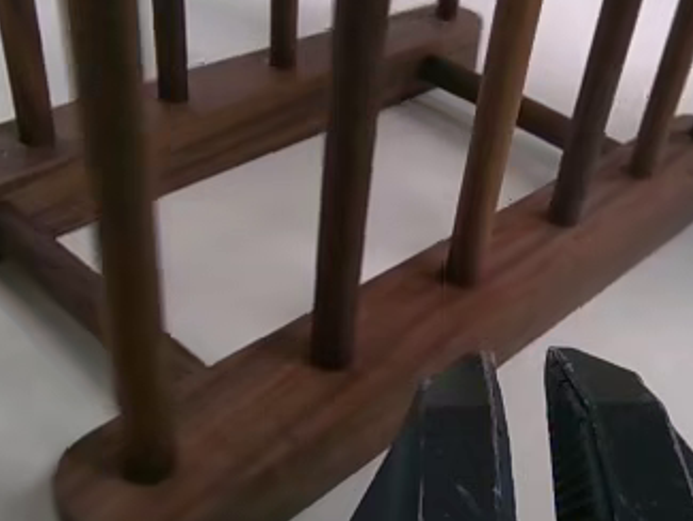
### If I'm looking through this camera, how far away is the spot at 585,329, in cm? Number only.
18.8

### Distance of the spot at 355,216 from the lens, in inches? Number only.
5.4

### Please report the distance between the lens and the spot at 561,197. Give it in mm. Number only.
194

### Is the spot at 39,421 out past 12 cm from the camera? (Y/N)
Y

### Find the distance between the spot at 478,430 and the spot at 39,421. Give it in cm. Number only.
10.5

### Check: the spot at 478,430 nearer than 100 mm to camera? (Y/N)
Y

